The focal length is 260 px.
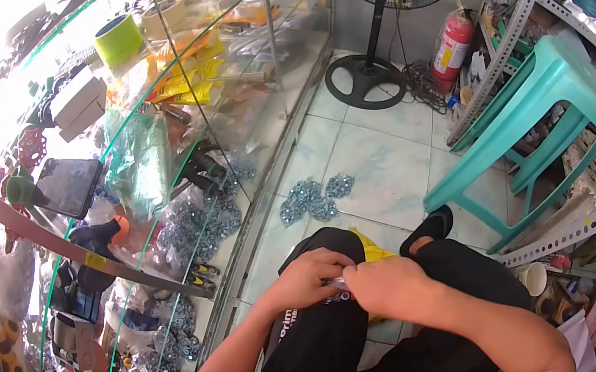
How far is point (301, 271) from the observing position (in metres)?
0.379

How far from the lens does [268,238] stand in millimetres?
873

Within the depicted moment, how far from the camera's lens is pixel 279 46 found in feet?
2.635

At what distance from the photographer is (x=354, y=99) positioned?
115.0 centimetres

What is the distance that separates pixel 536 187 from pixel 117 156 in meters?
1.454

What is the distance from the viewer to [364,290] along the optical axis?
313mm

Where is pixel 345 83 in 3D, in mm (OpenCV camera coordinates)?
(227, -501, 1191)

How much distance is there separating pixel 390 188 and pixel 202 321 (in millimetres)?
789

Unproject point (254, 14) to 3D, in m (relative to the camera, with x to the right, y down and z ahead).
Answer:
(-0.149, -0.526, 0.668)

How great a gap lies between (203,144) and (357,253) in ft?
1.489

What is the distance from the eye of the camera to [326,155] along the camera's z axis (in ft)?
3.356

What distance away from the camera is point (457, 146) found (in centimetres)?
95.9

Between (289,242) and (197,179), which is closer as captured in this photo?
(197,179)

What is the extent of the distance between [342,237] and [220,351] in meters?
0.322

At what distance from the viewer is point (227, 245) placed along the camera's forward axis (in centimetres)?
72.6

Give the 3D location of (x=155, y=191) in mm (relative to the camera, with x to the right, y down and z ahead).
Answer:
(-262, 12, 425)

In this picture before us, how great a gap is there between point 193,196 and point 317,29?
2.952 feet

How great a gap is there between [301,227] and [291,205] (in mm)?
84

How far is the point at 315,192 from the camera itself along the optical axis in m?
0.923

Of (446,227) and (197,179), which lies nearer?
(197,179)
